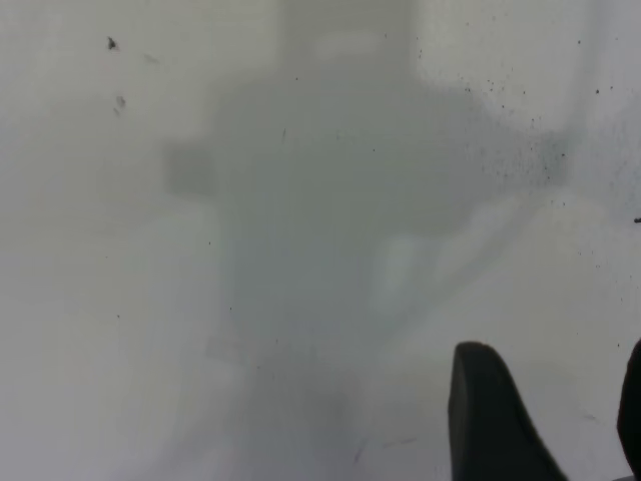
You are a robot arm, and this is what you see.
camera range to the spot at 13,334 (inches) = 11.0
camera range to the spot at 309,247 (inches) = 10.2
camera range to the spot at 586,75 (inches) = 9.1
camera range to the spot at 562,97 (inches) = 9.2
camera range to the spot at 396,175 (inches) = 9.7
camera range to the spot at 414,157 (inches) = 9.6
